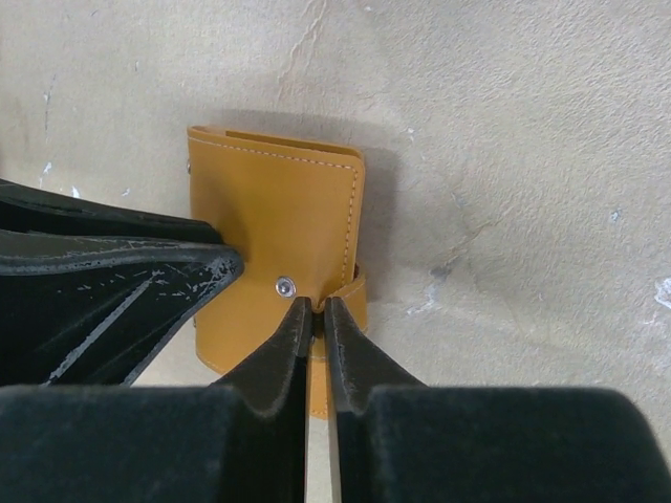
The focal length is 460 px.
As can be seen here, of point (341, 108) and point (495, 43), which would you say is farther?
point (341, 108)

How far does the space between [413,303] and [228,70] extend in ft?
0.370

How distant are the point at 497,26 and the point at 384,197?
0.063m

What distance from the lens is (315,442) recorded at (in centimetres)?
21.8

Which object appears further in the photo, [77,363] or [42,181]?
[42,181]

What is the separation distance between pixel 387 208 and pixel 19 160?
0.679 feet

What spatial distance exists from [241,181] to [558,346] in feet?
0.408

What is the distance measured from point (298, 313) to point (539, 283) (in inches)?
3.25

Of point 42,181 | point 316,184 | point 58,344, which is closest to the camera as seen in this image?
point 58,344

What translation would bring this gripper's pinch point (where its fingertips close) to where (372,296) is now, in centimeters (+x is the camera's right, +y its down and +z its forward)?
(2.0, 0.0, 2.9)

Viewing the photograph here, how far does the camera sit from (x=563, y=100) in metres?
0.132

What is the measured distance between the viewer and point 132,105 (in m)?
0.197

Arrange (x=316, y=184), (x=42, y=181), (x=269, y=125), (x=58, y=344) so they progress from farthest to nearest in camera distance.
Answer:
(x=42, y=181)
(x=269, y=125)
(x=316, y=184)
(x=58, y=344)

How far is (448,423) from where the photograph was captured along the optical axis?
3.3cm

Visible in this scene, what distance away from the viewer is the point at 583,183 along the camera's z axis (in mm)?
137

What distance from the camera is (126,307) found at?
5.49 inches

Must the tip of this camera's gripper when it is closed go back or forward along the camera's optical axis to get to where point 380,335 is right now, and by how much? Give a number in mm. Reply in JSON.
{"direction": "forward", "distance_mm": 34}

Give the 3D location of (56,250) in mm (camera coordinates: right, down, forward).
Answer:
(-73, 0, 115)

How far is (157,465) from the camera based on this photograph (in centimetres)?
3.0

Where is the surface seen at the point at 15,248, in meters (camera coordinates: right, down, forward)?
(-0.077, -0.001, 0.107)

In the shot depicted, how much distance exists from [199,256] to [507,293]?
0.105m

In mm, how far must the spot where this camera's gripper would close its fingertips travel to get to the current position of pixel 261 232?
38

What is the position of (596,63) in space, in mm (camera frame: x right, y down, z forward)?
(72, -52, 127)

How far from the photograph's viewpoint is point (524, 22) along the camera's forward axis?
0.130m

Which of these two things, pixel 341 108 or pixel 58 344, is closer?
pixel 58 344

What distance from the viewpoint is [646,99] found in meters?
0.125

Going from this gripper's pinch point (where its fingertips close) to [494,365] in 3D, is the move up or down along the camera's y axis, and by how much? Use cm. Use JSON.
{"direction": "down", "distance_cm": 2.4}
